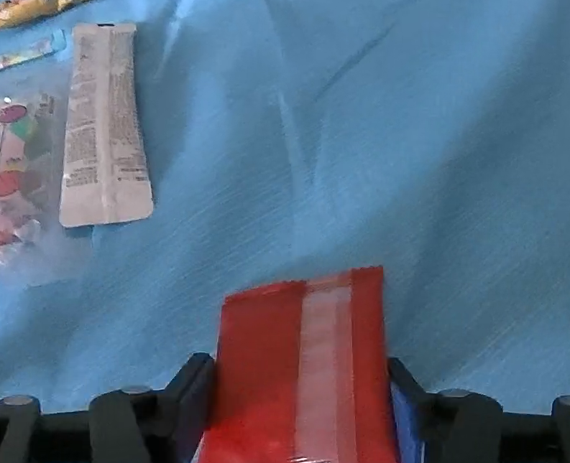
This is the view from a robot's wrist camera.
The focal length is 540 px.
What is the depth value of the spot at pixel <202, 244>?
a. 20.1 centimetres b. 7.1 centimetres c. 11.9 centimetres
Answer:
a
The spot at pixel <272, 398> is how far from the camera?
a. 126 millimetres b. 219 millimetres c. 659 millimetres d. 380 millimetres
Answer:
a
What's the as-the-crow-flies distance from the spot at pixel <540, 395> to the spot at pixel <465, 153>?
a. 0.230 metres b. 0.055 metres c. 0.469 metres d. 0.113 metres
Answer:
d
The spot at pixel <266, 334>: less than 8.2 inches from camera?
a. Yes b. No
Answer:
a
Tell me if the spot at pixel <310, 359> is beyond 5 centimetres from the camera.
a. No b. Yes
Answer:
b
